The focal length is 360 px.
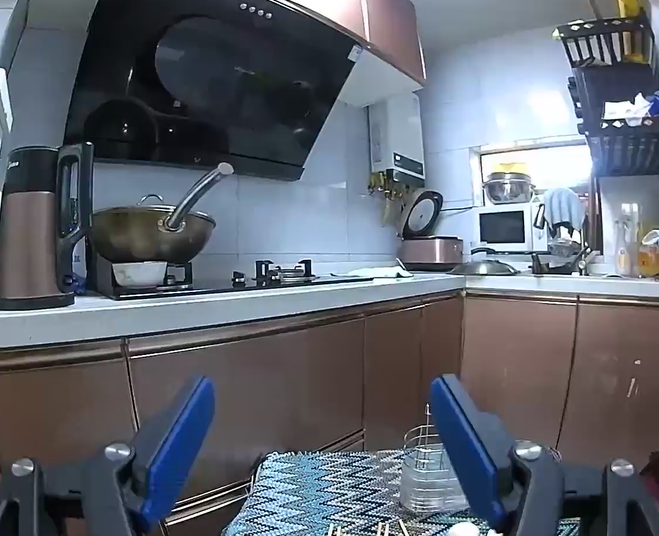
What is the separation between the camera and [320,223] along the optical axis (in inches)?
61.80

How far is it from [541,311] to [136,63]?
57.90 inches

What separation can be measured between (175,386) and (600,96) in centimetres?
157.3

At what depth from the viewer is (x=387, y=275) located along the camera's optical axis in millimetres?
1155

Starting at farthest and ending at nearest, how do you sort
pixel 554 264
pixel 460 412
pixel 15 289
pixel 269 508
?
1. pixel 554 264
2. pixel 269 508
3. pixel 15 289
4. pixel 460 412

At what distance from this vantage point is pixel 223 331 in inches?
23.88

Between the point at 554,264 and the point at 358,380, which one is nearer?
the point at 358,380

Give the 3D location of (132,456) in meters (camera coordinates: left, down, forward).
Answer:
(0.052, 0.049, 0.075)

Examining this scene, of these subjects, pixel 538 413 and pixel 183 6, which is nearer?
pixel 183 6

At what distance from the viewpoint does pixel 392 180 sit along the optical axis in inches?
69.78

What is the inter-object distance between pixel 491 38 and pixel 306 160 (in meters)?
1.399

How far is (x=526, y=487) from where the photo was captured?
0.065 metres

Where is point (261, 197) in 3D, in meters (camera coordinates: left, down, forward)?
(0.262, -0.275, 1.351)

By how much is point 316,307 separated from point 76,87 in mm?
852

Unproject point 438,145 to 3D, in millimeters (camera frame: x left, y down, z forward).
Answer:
(-637, -725, 1958)

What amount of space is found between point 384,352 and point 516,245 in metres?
1.091

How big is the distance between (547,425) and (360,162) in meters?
1.461

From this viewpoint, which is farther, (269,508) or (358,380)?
(358,380)

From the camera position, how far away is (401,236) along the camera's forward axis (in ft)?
6.167

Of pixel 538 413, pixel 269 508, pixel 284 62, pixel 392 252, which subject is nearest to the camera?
pixel 269 508

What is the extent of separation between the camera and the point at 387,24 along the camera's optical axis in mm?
1252

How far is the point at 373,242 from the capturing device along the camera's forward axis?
182.3cm

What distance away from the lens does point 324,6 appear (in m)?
0.993
